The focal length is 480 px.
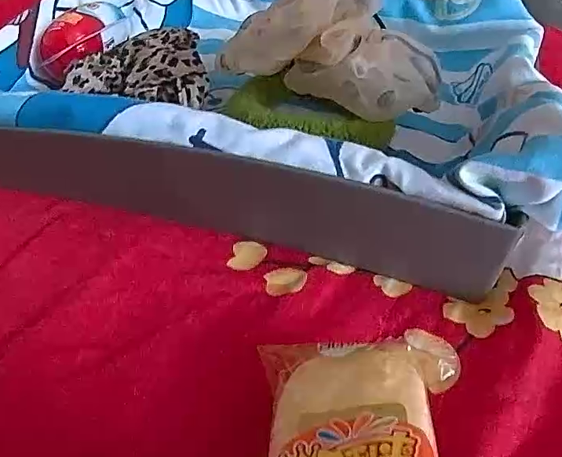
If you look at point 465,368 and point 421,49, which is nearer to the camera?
point 465,368

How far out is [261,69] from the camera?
184 millimetres

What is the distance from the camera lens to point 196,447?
0.392 feet

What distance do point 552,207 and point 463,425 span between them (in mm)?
71

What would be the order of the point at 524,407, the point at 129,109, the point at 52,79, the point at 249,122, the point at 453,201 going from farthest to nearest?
1. the point at 52,79
2. the point at 249,122
3. the point at 129,109
4. the point at 453,201
5. the point at 524,407

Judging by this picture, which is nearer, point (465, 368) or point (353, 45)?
point (465, 368)

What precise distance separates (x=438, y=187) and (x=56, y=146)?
0.14m

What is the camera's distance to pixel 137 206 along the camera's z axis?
0.19m

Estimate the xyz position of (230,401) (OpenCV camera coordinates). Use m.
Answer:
(-0.015, 0.048, 0.130)

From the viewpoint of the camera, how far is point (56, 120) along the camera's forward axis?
0.576ft

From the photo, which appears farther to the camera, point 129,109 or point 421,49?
point 421,49

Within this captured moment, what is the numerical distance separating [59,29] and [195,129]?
161 millimetres

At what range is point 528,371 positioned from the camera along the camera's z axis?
0.413 ft

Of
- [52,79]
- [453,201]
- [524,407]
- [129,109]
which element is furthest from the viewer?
[52,79]

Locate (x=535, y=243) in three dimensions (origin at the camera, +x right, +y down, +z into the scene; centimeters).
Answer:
(9.7, 0.2, 16.8)

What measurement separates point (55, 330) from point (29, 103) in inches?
3.80

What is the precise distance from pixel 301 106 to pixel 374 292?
0.08m

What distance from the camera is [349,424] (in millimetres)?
100

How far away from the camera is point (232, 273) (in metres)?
0.17

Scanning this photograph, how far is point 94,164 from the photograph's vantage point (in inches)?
7.15

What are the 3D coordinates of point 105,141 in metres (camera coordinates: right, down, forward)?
(-0.066, -0.035, 0.171)

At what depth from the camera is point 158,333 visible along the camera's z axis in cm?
14.8

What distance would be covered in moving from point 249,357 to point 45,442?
0.225 feet
